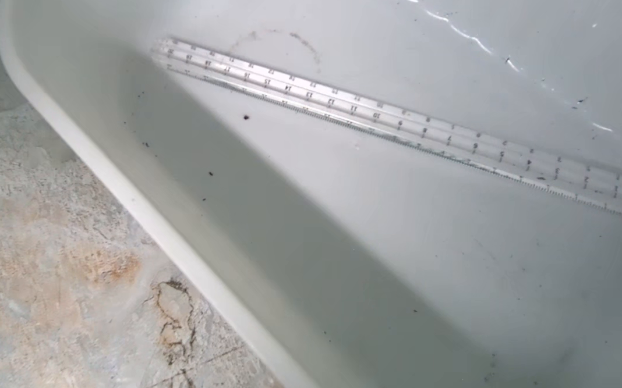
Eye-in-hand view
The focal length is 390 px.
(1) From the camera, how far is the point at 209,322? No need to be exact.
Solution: Maybe 6 inches.
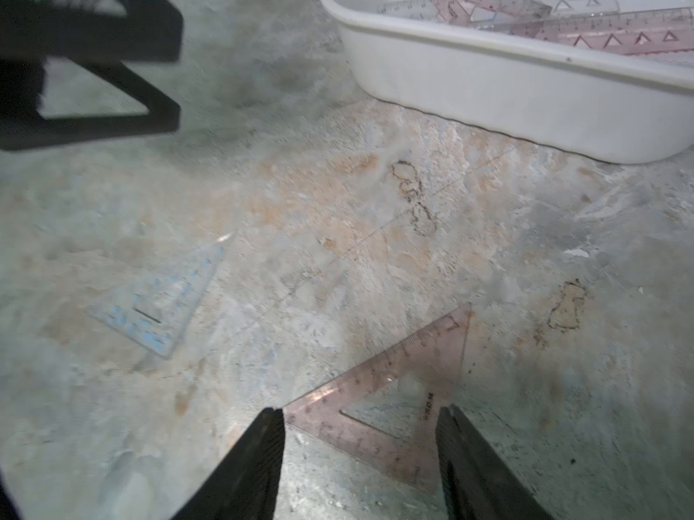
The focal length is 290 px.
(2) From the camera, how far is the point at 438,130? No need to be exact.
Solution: Maybe 8 inches.
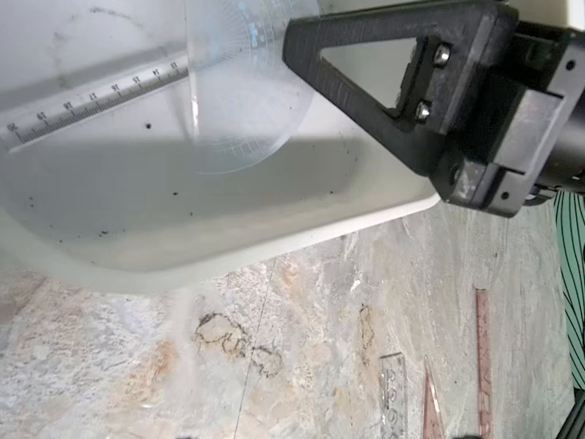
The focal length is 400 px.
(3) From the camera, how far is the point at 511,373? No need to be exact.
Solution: Maybe 17 inches.
